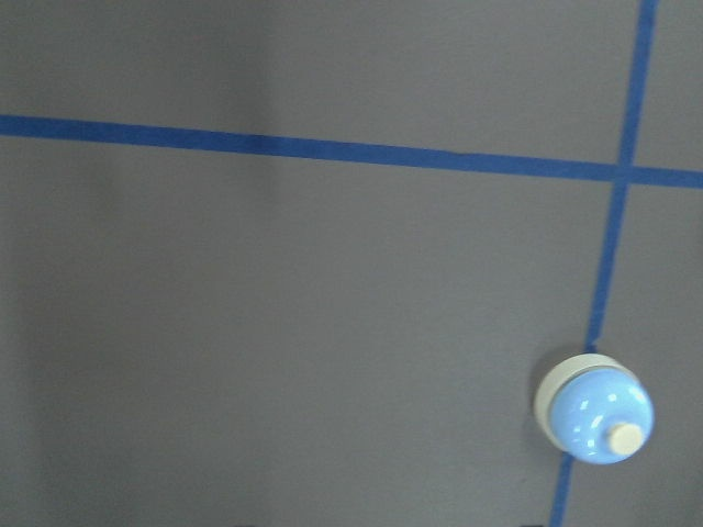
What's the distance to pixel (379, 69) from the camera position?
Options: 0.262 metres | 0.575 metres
0.262 metres
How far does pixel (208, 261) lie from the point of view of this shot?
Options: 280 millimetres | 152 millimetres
280 millimetres
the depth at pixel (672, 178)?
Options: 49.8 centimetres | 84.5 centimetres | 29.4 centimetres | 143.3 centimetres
29.4 centimetres
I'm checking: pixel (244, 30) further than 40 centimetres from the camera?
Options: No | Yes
No
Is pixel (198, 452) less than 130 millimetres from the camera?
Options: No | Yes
No
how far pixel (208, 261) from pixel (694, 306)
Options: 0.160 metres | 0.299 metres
0.299 metres
